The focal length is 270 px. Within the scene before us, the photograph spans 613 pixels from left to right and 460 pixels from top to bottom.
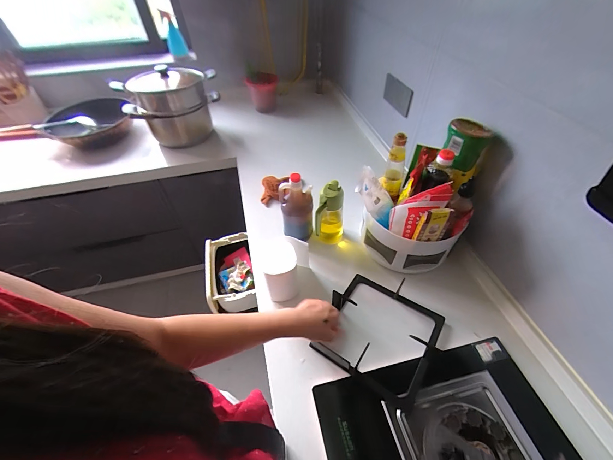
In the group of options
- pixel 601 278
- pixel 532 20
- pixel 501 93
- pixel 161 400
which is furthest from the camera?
pixel 501 93

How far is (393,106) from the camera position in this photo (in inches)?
47.04

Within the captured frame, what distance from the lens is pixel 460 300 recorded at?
0.684 m

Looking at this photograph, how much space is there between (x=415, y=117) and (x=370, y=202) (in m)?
0.673

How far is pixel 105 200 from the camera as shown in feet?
3.508

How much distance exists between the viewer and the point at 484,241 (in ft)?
2.497

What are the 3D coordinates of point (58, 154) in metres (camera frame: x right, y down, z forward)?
(-1.015, -0.309, 1.124)

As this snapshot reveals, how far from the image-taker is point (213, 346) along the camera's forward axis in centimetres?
40.6

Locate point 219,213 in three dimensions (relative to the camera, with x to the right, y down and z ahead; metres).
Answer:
(-0.379, -0.072, 1.195)

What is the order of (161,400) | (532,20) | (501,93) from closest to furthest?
(161,400)
(532,20)
(501,93)

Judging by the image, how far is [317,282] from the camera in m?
0.745

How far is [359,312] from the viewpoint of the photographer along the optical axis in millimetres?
670

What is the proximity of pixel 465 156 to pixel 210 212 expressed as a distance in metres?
0.959

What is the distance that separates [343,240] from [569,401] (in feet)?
1.932

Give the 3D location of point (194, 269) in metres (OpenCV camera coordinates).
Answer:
(-0.621, 0.220, 1.519)

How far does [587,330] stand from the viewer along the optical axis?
56.0 cm

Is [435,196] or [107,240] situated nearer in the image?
[435,196]

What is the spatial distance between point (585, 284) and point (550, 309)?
4.38 inches

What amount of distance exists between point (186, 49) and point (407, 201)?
1026mm

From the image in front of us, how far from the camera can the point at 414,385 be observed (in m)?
0.560

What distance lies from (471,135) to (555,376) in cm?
54.7

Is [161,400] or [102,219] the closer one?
[161,400]

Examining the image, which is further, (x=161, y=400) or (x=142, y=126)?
(x=142, y=126)
